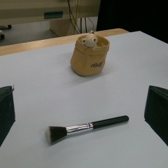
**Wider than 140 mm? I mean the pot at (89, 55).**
no

